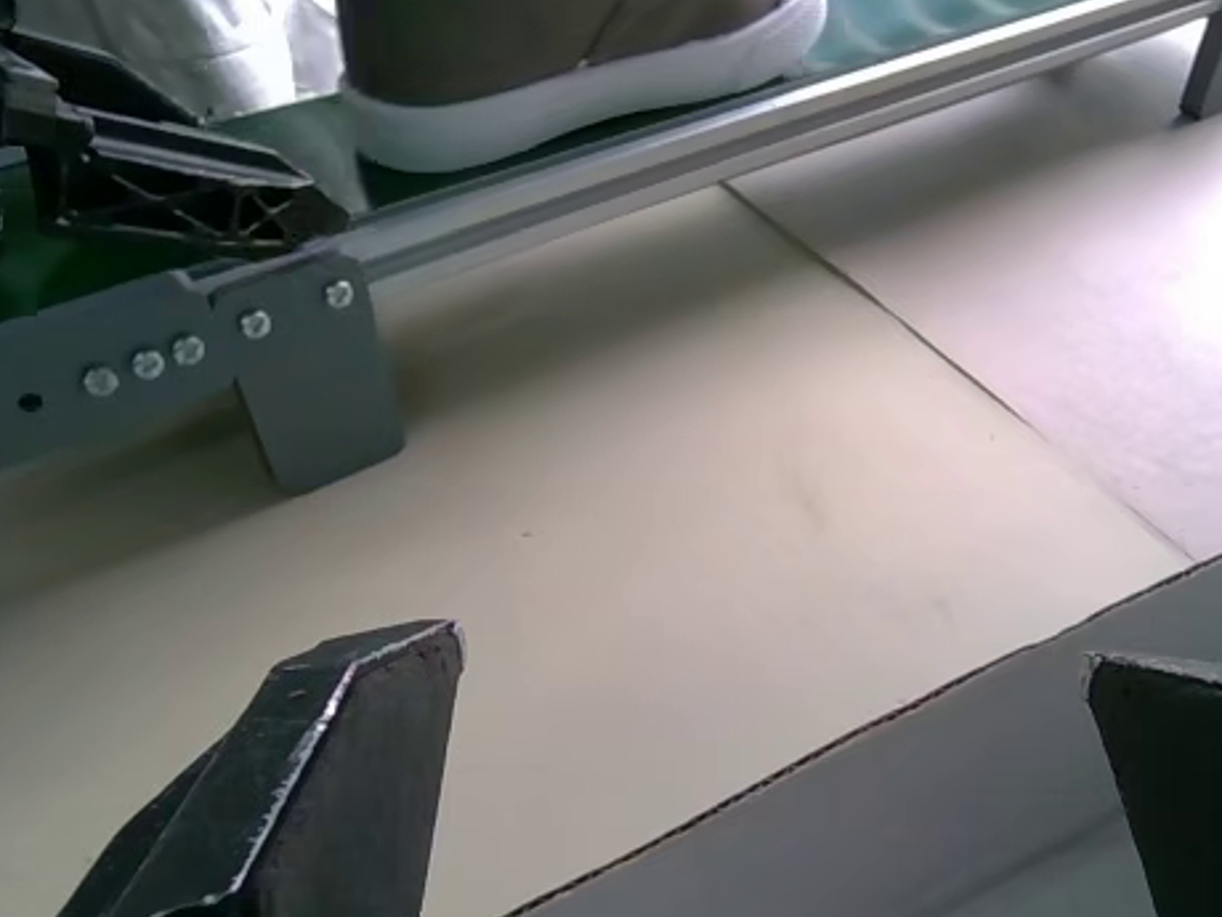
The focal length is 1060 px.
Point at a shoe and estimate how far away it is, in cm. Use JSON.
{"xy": [471, 70], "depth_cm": 29.9}
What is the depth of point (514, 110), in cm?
30.7
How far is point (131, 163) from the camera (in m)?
0.222
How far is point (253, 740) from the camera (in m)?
0.069
